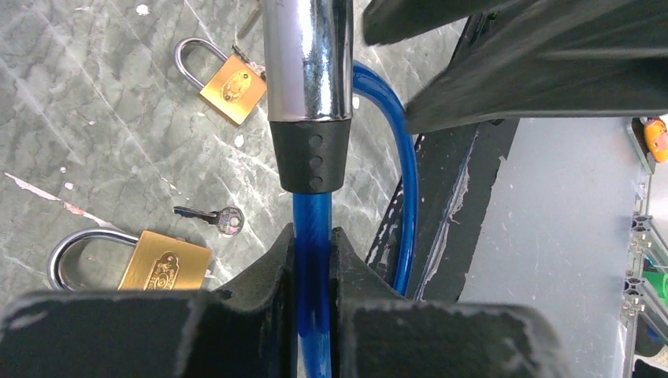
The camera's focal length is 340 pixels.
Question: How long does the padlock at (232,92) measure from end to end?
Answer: About 5.9 centimetres.

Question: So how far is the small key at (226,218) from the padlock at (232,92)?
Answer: My estimate is 8.1 centimetres.

